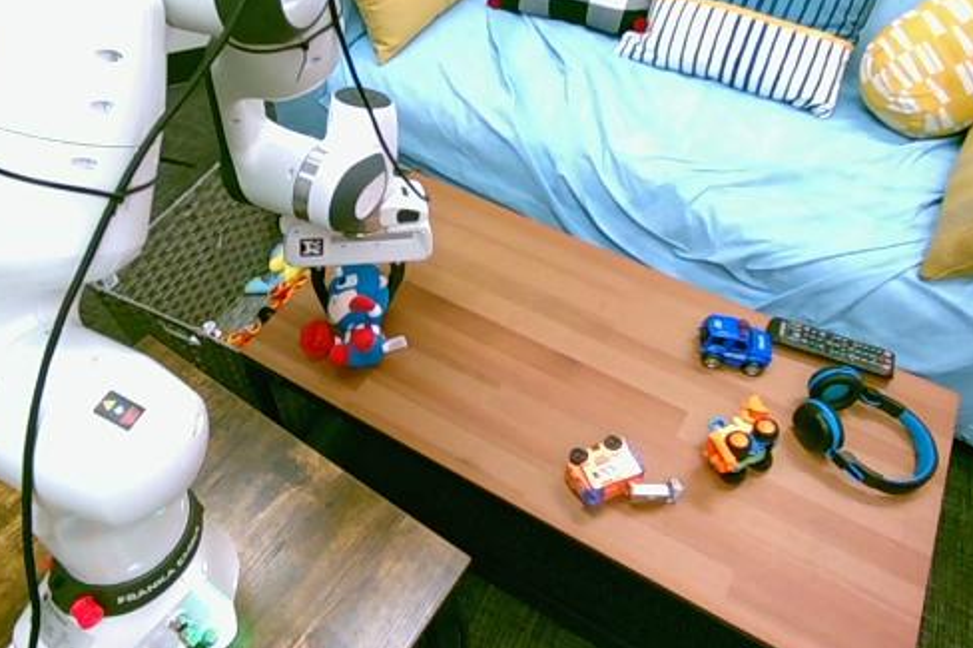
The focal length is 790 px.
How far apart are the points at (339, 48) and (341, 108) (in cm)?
19.6
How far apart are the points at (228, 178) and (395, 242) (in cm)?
25.8
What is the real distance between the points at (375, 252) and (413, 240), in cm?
5.4
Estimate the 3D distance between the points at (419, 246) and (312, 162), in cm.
25.3
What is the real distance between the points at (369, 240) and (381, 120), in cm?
20.1
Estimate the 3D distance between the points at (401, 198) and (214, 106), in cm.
29.1
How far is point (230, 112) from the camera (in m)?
0.80
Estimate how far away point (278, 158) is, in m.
0.88
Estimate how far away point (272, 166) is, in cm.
88.3
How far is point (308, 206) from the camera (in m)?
0.88
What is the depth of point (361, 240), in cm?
105.8
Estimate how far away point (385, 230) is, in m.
1.06
